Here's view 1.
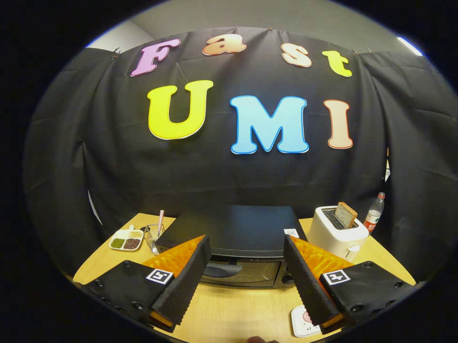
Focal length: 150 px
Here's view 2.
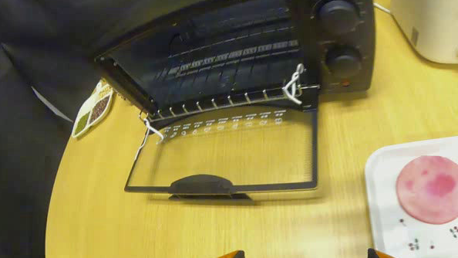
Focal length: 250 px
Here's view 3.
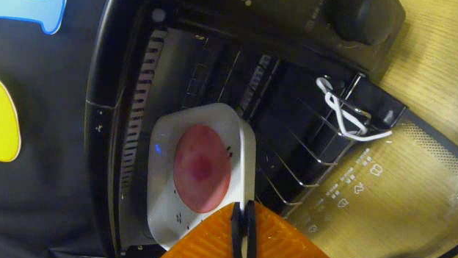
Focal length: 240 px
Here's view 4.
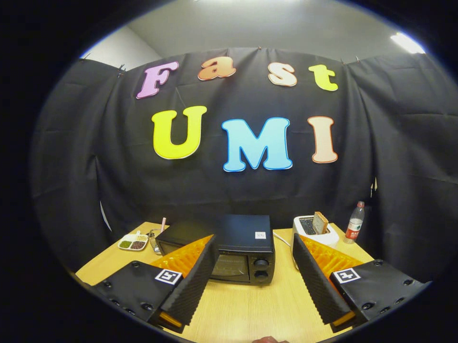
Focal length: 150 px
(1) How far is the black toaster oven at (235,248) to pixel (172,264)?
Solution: 286 millimeters.
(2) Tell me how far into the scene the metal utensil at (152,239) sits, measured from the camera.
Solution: 578 millimeters.
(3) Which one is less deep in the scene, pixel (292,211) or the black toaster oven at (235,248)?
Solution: The black toaster oven at (235,248).
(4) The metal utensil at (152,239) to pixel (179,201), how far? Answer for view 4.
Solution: 295 millimeters.
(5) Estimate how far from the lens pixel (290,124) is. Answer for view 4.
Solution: 735 millimeters.
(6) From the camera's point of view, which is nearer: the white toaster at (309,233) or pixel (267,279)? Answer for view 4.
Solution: Pixel (267,279).
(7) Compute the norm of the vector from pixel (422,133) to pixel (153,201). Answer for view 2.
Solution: 357 millimeters.
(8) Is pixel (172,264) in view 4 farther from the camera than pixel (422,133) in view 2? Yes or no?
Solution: No.
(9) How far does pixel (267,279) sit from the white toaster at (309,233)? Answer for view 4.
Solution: 214 millimeters.
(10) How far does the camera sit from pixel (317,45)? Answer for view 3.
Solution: 107 millimeters.
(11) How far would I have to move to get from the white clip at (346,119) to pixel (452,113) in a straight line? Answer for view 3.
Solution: 81 millimeters.
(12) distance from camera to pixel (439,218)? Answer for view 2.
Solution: 151 millimeters.
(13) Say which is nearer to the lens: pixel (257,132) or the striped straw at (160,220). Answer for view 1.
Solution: The striped straw at (160,220).
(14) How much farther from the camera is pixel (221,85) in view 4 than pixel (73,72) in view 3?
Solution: 311 millimeters.
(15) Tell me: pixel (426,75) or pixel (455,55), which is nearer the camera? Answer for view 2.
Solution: Pixel (455,55).
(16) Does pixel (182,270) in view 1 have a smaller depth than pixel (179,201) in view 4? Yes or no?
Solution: Yes.
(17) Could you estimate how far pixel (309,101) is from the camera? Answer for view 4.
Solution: 712 millimeters.
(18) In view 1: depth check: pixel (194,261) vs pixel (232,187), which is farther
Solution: Pixel (232,187).
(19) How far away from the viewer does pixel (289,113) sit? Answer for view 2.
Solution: 319 millimeters.
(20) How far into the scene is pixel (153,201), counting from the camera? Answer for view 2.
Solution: 320 millimeters.
